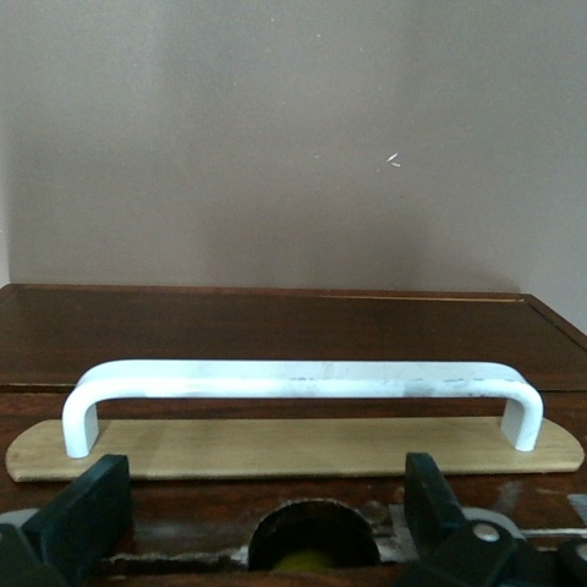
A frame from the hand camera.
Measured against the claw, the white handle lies right.
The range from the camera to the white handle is 16.0 cm.
